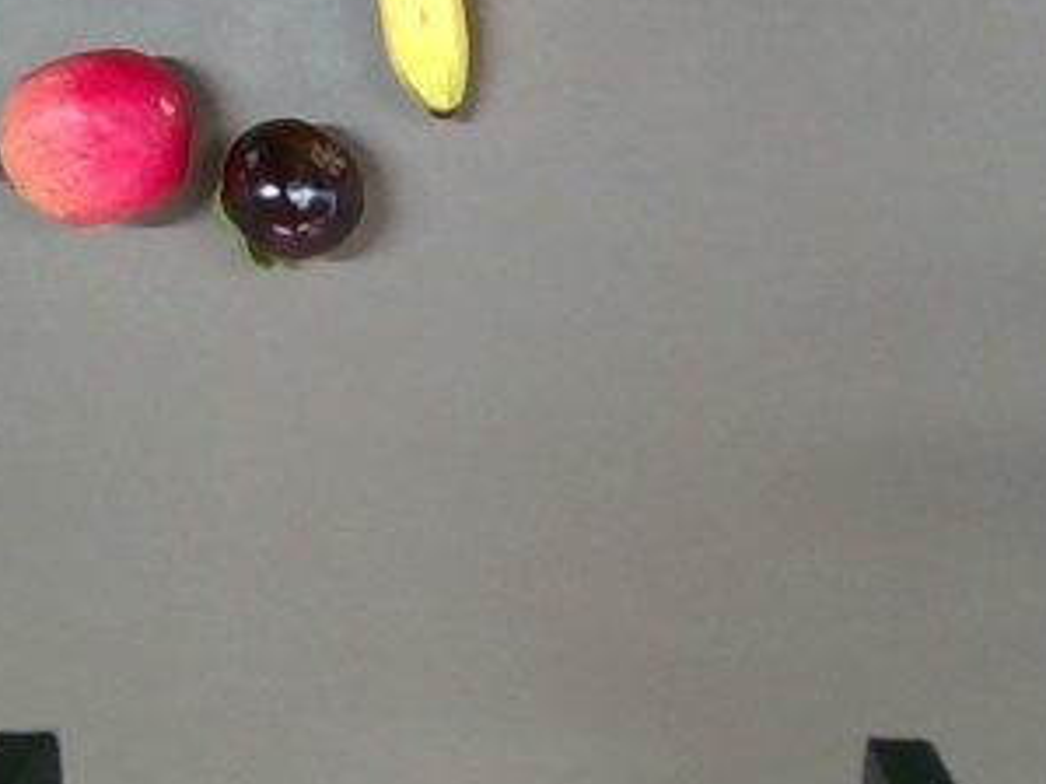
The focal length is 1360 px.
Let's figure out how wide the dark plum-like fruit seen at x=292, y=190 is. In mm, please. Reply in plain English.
Looks like 58 mm.
